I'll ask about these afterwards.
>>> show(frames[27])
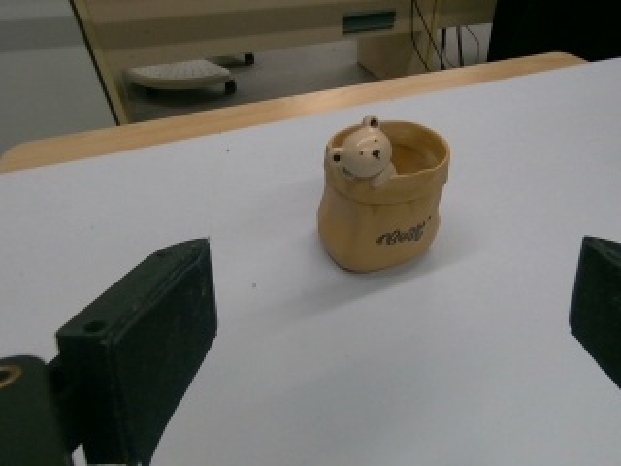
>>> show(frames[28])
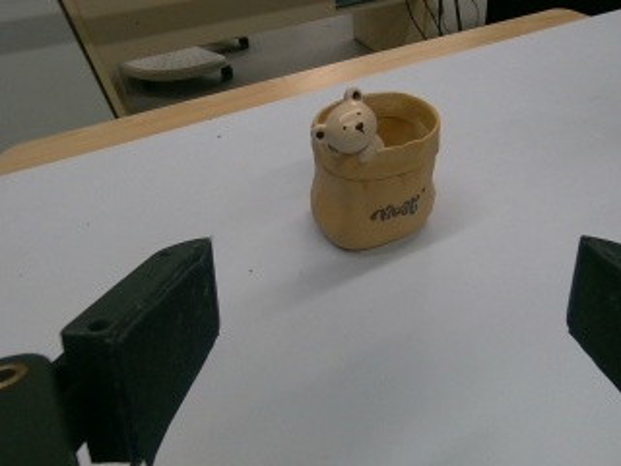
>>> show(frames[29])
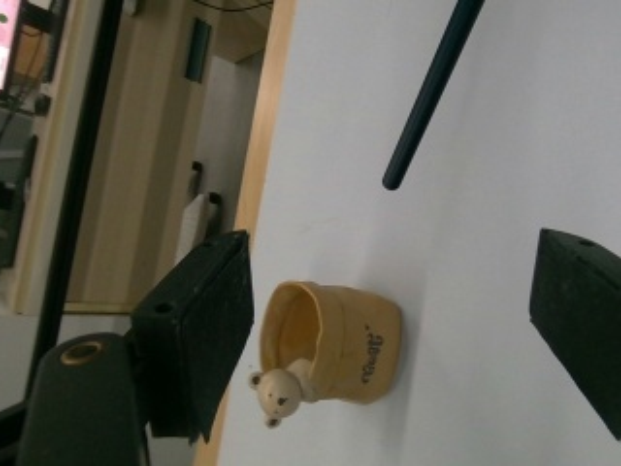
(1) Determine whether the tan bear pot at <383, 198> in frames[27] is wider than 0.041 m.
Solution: Yes
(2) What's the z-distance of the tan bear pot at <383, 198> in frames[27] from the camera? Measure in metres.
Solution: About 0.246 m
